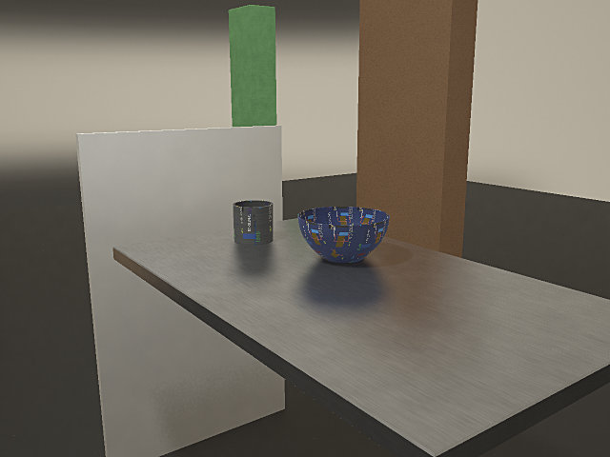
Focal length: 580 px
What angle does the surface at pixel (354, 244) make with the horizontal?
about 64°
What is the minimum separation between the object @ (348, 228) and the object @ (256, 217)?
about 10 centimeters
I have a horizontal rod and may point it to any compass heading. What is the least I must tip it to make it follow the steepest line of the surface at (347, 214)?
about 80°
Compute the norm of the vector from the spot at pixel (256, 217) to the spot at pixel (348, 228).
about 26 centimeters
